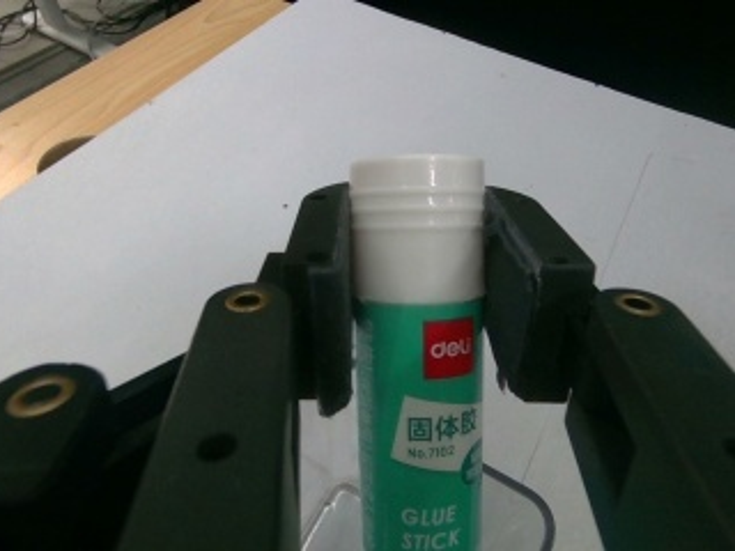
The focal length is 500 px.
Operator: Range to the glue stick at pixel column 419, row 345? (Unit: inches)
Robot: It's 3.6in away.
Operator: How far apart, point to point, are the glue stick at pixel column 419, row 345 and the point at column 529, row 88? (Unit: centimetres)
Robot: Around 32.1cm, point to point.
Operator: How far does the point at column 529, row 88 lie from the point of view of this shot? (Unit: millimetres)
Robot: The depth is 355mm.
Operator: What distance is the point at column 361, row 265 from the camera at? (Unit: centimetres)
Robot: Approximately 9.8cm.
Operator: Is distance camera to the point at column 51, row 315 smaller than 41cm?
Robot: yes
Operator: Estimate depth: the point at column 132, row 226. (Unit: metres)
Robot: Somewhere near 0.267m.
